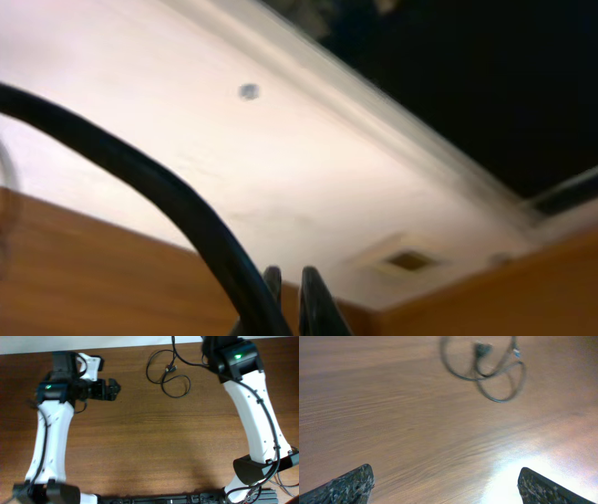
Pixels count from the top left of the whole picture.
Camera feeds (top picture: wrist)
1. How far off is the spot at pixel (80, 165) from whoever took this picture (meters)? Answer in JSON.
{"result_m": 0.433}
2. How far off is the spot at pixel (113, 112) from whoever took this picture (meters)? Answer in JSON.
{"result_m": 0.372}
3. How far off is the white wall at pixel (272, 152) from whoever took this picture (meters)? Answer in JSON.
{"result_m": 0.426}
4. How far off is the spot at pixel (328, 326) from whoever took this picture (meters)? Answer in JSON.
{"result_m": 0.063}
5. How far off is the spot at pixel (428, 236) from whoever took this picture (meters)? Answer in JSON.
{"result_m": 0.586}
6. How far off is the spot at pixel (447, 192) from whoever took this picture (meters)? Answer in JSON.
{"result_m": 0.505}
